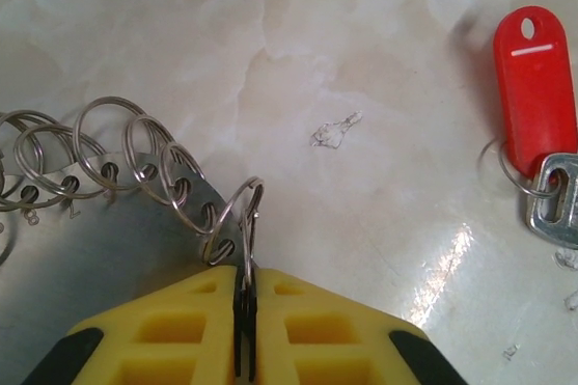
What's the z-distance of the red tag from the camera? -> About 11 cm.
Roughly how long would you say the red tag is? -> About 4 cm.
